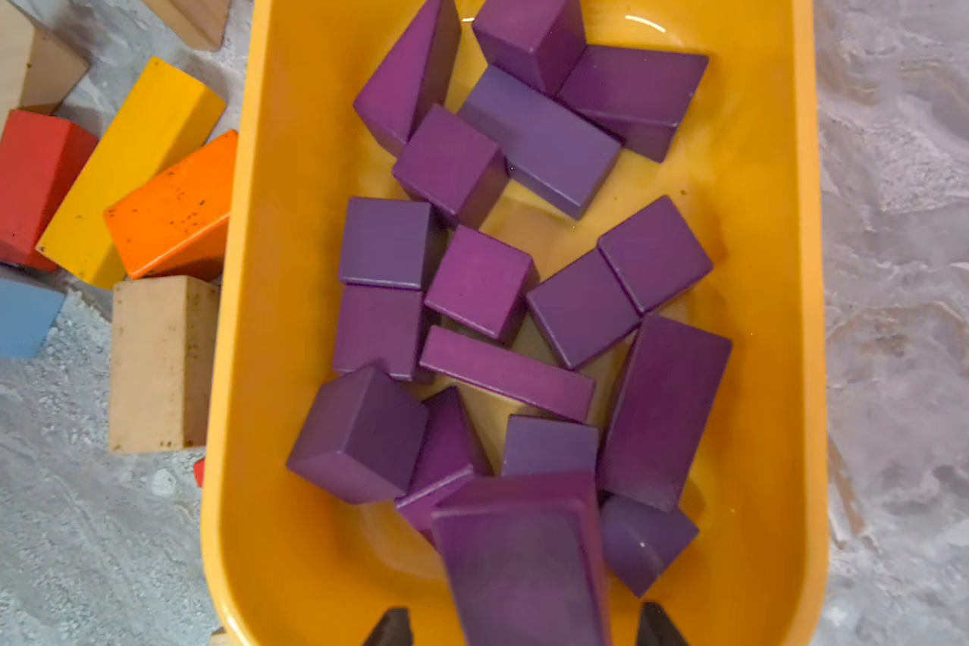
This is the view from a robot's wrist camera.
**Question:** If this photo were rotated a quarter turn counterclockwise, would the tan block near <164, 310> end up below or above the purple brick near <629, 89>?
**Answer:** below

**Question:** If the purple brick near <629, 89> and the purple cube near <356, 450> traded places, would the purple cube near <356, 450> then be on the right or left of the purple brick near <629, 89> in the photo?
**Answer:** right

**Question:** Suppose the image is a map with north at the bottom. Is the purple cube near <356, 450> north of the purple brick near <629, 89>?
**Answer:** yes

